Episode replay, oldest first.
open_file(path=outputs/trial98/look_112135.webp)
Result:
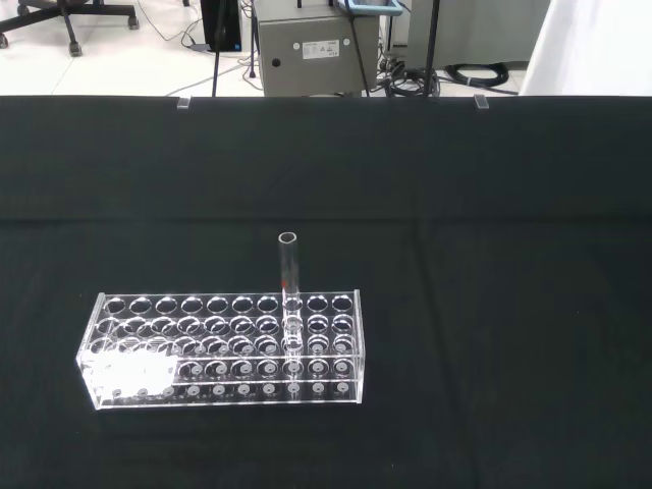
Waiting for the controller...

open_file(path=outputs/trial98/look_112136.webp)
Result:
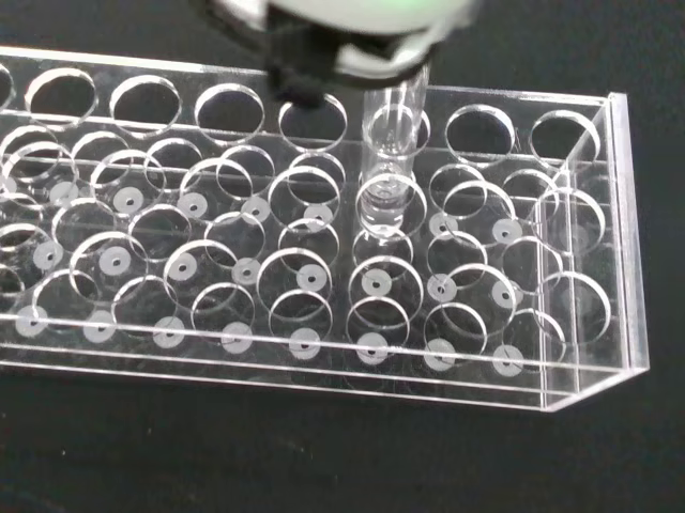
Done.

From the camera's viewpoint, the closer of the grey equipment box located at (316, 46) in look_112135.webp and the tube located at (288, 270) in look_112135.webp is the tube.
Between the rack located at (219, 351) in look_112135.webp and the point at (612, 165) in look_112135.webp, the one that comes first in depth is the rack located at (219, 351) in look_112135.webp.
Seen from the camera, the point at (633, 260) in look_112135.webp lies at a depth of 0.764 meters.
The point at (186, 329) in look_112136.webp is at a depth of 0.230 meters.
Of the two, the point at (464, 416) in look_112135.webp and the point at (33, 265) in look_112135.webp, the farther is the point at (33, 265) in look_112135.webp.
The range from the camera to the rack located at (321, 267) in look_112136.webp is 0.244 meters.
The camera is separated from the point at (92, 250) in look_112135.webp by 0.757 meters.
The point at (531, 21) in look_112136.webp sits 0.292 meters from the camera.
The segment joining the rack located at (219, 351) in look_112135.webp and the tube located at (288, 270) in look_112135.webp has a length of 0.114 meters.
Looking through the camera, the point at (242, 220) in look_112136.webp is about 0.250 meters away.
